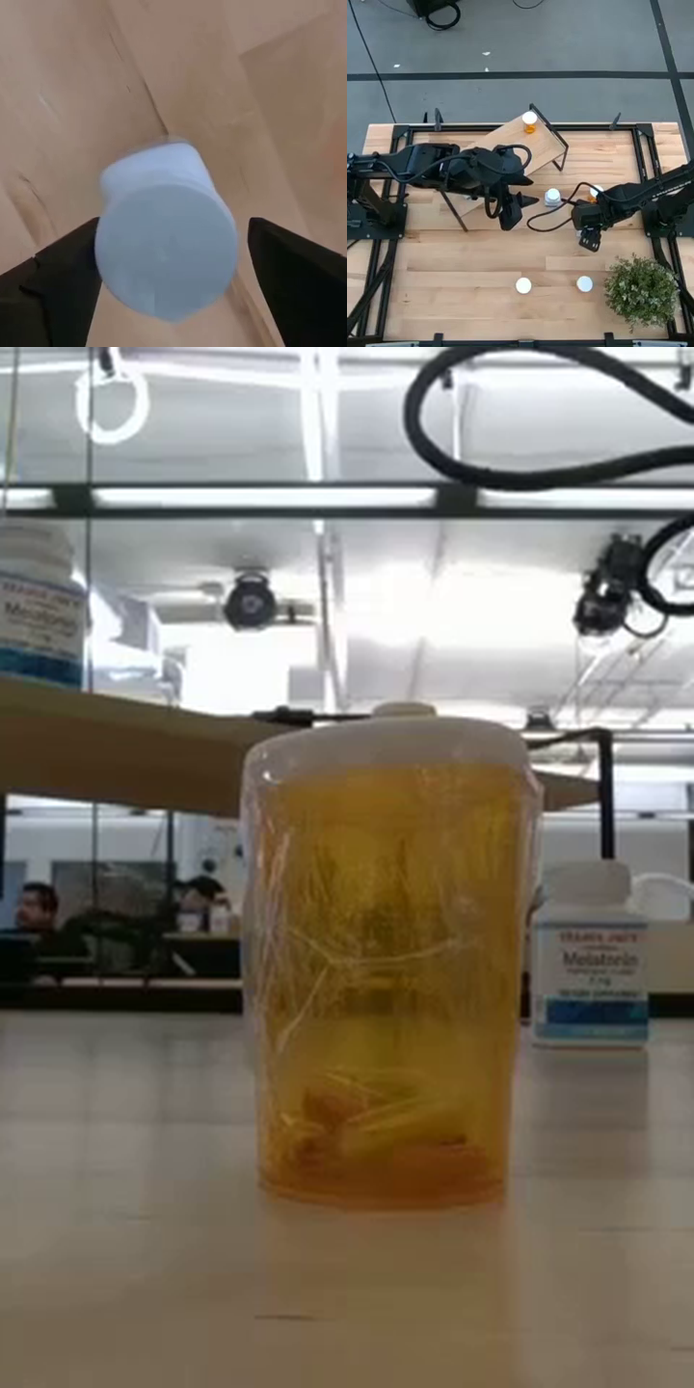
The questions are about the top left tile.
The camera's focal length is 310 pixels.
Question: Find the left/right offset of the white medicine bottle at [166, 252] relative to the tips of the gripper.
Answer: 0.3 inches left

